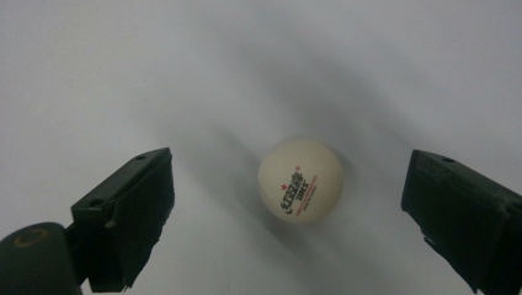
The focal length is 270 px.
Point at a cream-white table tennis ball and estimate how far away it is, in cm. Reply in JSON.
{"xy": [299, 173], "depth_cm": 10.8}
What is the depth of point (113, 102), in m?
0.151
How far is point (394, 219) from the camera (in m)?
0.147
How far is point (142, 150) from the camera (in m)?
0.149
